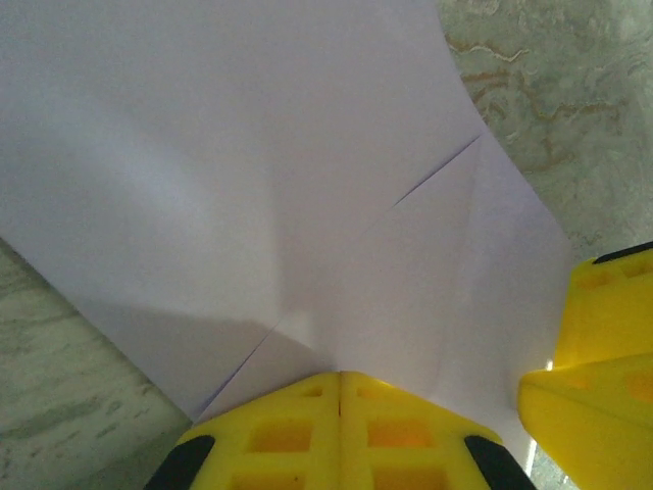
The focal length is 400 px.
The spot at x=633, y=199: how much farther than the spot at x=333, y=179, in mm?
93
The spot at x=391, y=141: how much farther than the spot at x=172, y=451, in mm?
32
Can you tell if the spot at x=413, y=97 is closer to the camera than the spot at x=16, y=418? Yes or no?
No
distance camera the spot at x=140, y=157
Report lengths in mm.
64
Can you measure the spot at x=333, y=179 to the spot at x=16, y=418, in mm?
68
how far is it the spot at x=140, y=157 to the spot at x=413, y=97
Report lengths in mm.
63
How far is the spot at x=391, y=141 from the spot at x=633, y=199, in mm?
150
